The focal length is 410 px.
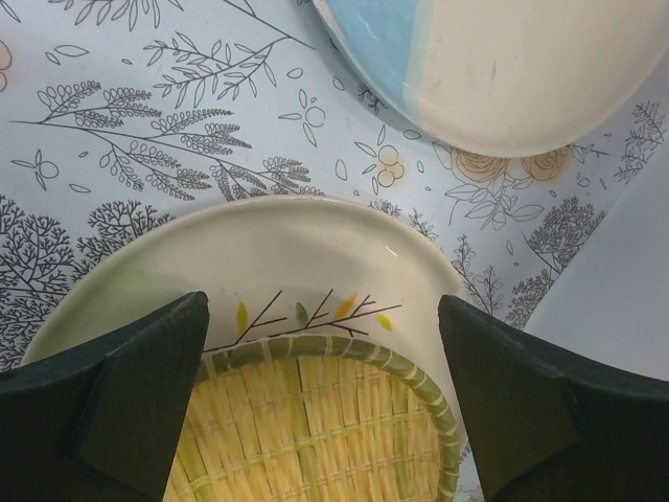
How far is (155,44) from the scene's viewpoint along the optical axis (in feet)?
0.455

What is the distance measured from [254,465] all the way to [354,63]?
0.548 feet

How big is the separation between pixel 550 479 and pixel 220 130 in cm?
14.3

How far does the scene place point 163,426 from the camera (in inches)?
4.32

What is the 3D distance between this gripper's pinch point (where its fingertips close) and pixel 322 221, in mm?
35

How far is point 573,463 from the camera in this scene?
0.069m

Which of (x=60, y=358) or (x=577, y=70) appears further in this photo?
(x=577, y=70)

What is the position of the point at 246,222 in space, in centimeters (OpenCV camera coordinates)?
(-3.0, -1.2, 15.5)

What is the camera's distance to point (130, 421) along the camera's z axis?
0.091m

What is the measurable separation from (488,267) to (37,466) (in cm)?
20.1

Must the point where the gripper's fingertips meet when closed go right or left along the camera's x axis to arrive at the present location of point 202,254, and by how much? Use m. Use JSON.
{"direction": "left", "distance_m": 0.045}

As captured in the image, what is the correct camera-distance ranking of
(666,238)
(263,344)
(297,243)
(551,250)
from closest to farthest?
(263,344)
(297,243)
(666,238)
(551,250)

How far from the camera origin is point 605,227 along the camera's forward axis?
0.220 m

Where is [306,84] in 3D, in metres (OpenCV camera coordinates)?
(-0.008, -0.066, 0.159)

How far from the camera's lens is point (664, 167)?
21.1 cm

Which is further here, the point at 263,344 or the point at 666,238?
the point at 666,238

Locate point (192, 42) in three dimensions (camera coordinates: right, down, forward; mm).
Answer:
(-47, -74, 142)

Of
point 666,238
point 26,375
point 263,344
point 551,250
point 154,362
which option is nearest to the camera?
point 26,375

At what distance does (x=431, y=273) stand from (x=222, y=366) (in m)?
0.101

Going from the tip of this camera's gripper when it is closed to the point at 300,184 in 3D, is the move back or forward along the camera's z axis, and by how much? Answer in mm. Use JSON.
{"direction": "forward", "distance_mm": 19}

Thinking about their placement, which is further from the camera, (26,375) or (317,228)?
(317,228)

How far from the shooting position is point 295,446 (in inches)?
6.98

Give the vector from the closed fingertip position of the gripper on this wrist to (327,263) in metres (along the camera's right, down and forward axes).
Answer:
(0.002, -0.015, 0.024)

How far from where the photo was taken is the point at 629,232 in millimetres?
206

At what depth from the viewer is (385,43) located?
15.8cm

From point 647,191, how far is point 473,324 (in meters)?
0.165

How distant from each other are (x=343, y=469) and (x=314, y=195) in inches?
4.97
